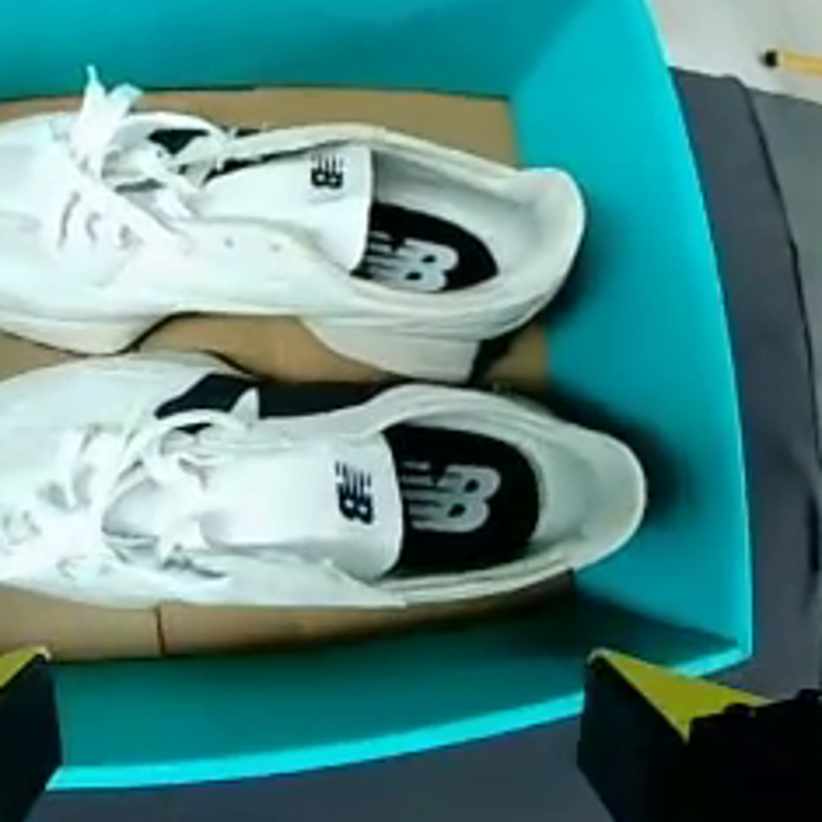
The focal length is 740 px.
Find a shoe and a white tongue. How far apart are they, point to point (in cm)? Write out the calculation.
Shoe: pixel (124, 480), depth: about 24.4 cm
White tongue: pixel (313, 190), depth: about 25.6 cm
Difference across the image: about 12.1 cm
Depth difference = 25.6 - 24.4 = 1.2 cm
Distance = sqrt(difference across the image^2 + depth difference^2) = sqrt(12.1^2 + 1.2^2) = 12.2 cm
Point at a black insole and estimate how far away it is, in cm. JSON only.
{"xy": [466, 480], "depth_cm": 30.8}
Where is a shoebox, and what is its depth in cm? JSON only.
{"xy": [484, 40], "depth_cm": 32.7}
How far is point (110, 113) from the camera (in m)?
0.257
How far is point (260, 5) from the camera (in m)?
0.289
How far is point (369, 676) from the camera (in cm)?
27.7
